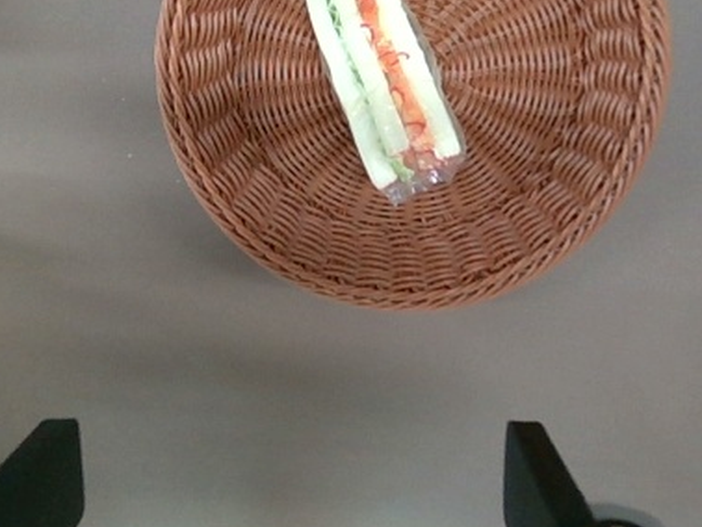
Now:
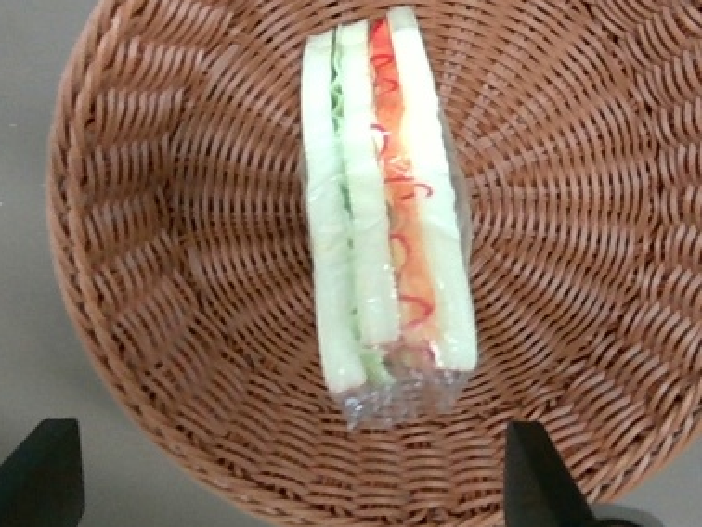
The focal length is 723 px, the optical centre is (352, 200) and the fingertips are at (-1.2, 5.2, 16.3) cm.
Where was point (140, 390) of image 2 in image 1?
[263, 244]
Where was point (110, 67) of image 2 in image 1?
[183, 38]
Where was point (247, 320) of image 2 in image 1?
[319, 184]
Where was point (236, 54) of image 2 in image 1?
[259, 4]
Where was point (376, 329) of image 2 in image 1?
[394, 145]
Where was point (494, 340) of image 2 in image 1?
[492, 150]
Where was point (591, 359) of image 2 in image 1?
[563, 144]
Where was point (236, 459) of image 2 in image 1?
[339, 274]
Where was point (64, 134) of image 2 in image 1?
[166, 90]
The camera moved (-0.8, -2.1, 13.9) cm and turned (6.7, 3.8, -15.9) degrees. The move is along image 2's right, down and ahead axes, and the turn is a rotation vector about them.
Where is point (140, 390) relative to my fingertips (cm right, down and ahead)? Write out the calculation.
Same point in image 1: (263, 244)
Lens distortion: small
Without the rotation = (263, 244) rotated by (-6.7, -3.8, 15.9) degrees = (192, 296)
Parallax in y = 296 - 390 = -94 px
Pixels from centre = 296 - 200 = 96 px
Depth = (focal length * move down - pixels from centre * move ahead) / parallax = (723 * (-2.1) - 96 * 13.9) / (-94) = (-1518.3 - 1334.4) / (-94) = -2852.7 / (-94) = 30.3 cm
Right of the camera = (x - centre x) * depth / focal length = (140 - 352) * 30.3 / 723 = -8.9 cm
Down from the camera = (y - centre y) * depth / focal length = (390 - 200) * 30.3 / 723 = 8.0 cm
From the fingertips = (right, down, depth) - fingertips = (-8.9, 8.0, 30.3) - (-1.2, 5.2, 16.3) = (-7.7, 2.8, 14.0) cm
If I closed now, would that point be between the fingertips? no
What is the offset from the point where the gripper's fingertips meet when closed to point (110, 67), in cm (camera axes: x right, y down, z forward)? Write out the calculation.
Same point in image 1: (183, 38)
Lens distortion: small
Without the rotation = (183, 38) rotated by (-6.7, -3.8, 15.9) degrees = (176, 76)
Parallax in x = 176 - 110 = 66 px
Pixels from centre = 176 - 352 = -176 px
Depth = (focal length * move right - pixels from centre * move ahead) / parallax = (723 * (-0.8) - (-176) * 13.9) / 66 = (-578.4 - (-2446.4)) / 66 = 1868 / 66 = 28.3 cm
Right of the camera = (x - centre x) * depth / focal length = (110 - 352) * 28.3 / 723 = -9.5 cm
Down from the camera = (y - centre y) * depth / focal length = (67 - 200) * 28.3 / 723 = -5.2 cm
From the fingertips = (right, down, depth) - fingertips = (-9.5, -5.2, 28.3) - (-1.2, 5.2, 16.3) = (-8.3, -10.4, 12.0) cm
If I closed now, would that point be between the fingertips? no
